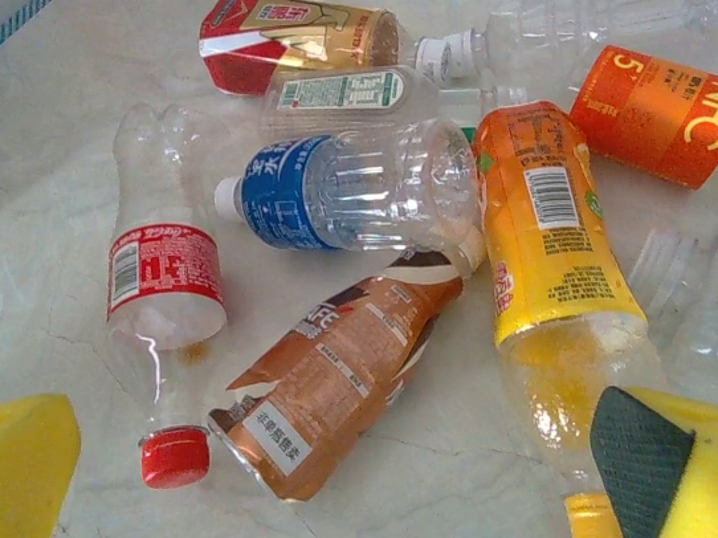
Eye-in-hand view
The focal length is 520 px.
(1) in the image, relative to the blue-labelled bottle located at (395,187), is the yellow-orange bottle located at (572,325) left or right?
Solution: right
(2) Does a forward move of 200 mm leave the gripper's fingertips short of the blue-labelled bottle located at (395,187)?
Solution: no
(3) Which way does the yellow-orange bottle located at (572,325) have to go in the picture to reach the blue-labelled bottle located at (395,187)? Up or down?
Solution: up
